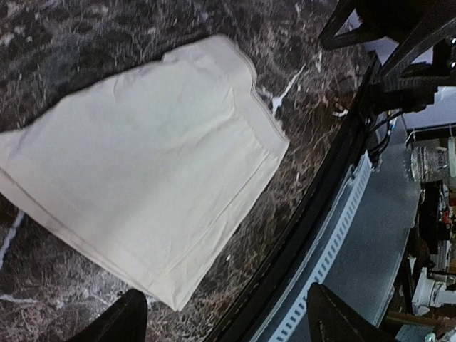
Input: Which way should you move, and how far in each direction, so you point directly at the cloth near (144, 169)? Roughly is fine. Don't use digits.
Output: six centimetres to the left, then one centimetre up
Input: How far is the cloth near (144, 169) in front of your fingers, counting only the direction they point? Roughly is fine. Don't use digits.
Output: eleven centimetres
